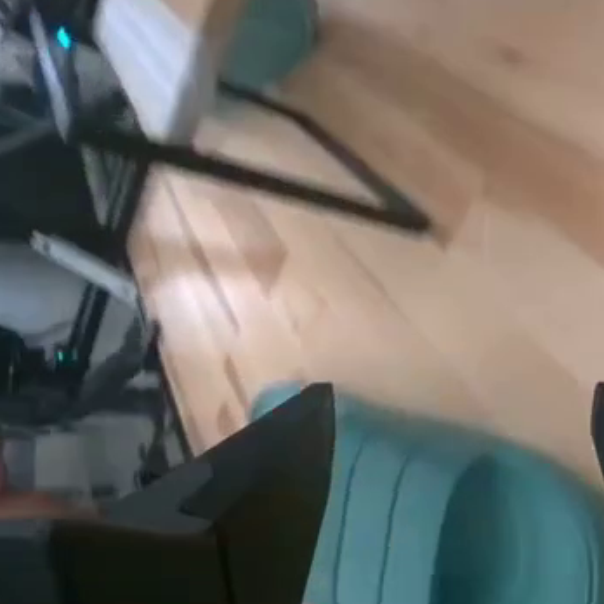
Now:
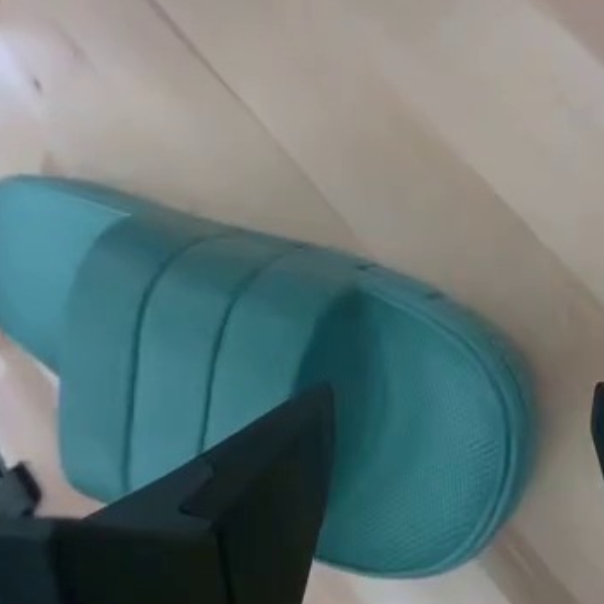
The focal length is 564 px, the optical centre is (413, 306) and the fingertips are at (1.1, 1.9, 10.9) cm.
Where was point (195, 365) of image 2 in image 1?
[380, 519]
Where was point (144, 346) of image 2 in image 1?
[351, 501]
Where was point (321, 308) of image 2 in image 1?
[460, 462]
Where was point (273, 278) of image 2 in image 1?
[436, 442]
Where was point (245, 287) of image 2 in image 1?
[416, 449]
